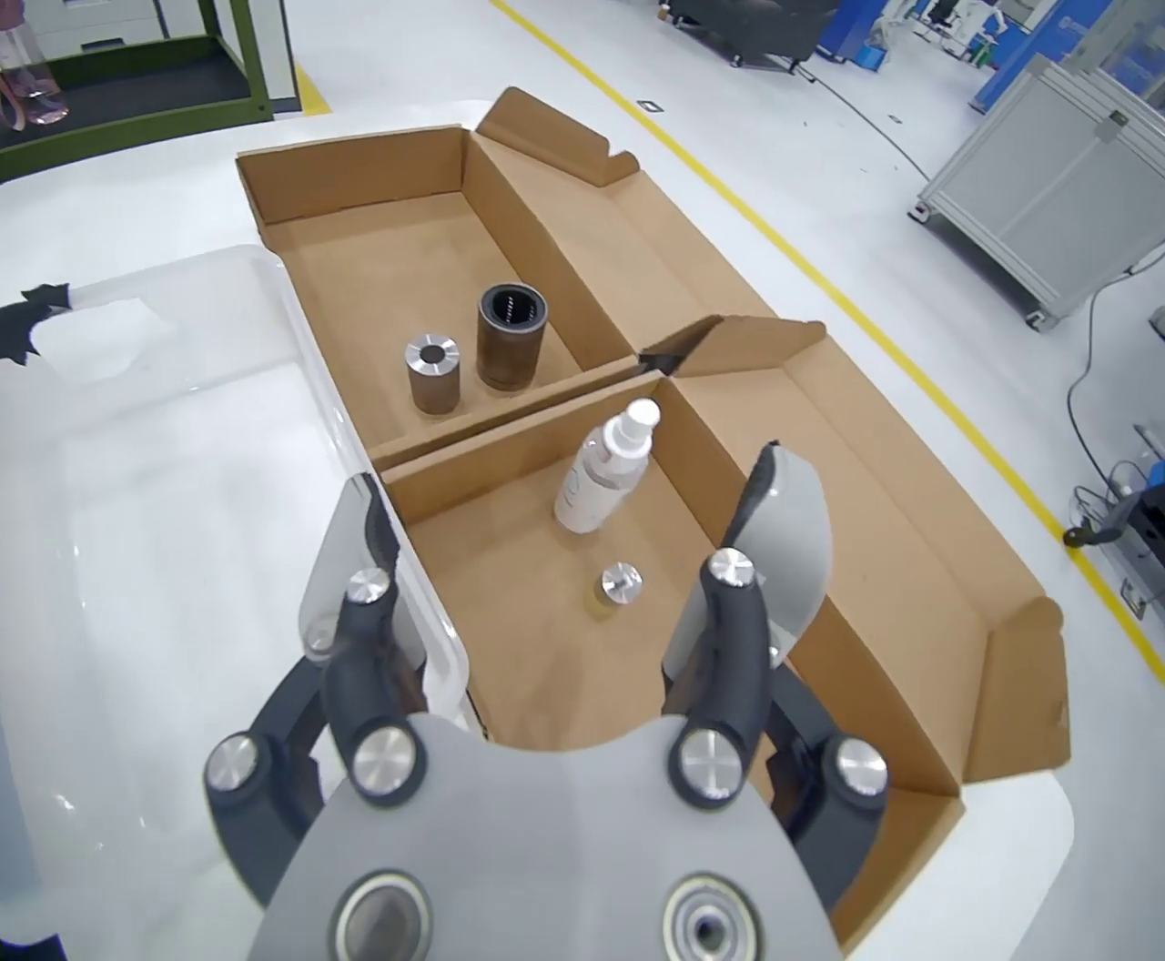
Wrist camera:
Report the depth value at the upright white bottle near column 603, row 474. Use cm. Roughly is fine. 24 cm
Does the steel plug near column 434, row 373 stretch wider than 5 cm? no
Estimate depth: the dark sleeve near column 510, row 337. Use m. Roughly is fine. 0.32 m
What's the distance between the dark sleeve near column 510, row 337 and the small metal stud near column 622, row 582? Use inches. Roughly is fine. 7 in
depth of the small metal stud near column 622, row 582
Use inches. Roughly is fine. 11 in
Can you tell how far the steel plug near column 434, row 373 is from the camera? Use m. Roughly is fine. 0.31 m
